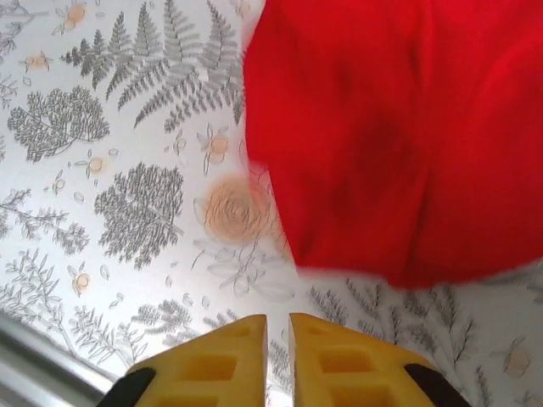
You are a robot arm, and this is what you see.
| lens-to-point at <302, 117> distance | 19.7 cm |
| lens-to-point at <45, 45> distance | 23.6 cm |
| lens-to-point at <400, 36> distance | 19.8 cm |
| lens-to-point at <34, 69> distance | 23.2 cm |
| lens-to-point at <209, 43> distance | 22.0 cm |
